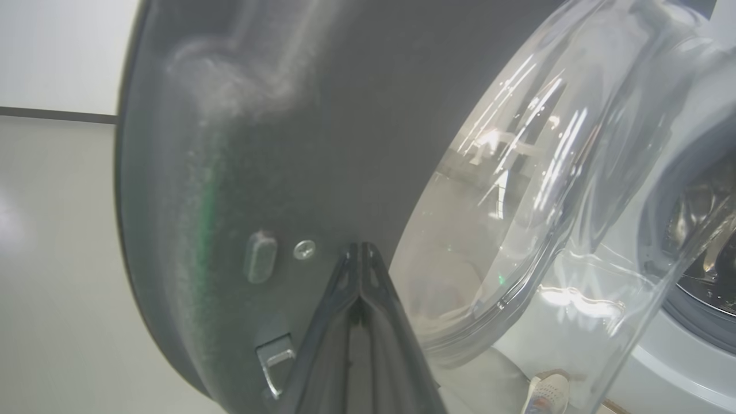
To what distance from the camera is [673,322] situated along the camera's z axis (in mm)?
353

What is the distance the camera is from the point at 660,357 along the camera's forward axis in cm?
37.0

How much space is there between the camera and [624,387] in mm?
413
